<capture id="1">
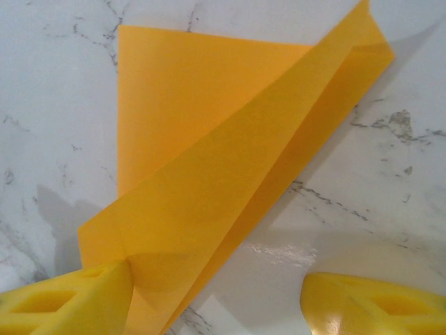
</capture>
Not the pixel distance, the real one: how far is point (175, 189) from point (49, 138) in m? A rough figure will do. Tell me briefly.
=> Roughly 0.09 m.
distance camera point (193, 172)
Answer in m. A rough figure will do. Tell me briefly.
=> 0.08 m or so.
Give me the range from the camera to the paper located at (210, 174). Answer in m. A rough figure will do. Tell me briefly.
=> Its depth is about 0.08 m.
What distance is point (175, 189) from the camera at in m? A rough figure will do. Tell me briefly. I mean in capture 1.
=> 0.09 m from the camera.
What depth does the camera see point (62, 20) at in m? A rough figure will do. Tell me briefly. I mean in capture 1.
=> Looks like 0.11 m.
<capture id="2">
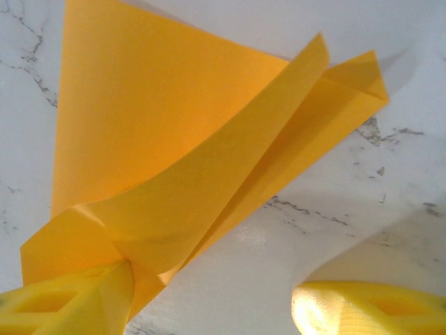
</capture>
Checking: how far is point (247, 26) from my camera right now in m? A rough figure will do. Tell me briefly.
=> That's 0.06 m.
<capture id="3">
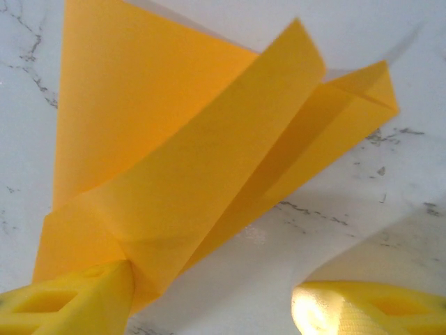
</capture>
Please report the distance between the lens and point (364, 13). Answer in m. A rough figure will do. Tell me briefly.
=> Depth: 0.06 m.
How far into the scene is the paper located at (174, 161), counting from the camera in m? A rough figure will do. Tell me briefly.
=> It's 0.07 m away.
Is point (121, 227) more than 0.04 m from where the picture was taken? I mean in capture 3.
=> Yep.
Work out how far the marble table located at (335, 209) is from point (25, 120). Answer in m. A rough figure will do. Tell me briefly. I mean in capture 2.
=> They're about 0.10 m apart.
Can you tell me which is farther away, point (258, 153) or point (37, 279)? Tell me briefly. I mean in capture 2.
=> That would be point (37, 279).
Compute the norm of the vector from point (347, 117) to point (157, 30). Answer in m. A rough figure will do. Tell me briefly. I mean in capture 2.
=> 0.05 m or so.
